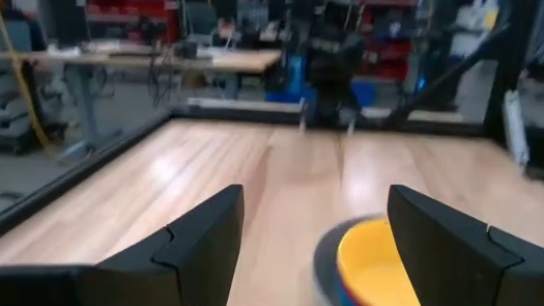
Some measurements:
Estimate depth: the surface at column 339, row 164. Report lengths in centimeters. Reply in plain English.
It's roughly 59.9 centimetres from the lens.
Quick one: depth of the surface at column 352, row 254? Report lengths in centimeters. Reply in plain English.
Approximately 29.0 centimetres.
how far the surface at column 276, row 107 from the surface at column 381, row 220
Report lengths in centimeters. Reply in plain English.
Somewhere around 58.6 centimetres.
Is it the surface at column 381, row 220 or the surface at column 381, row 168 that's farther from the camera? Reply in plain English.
Looks like the surface at column 381, row 168.
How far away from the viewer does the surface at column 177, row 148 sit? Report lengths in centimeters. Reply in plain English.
Depth: 65.8 centimetres.
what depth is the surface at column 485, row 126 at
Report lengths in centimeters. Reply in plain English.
About 72.0 centimetres.
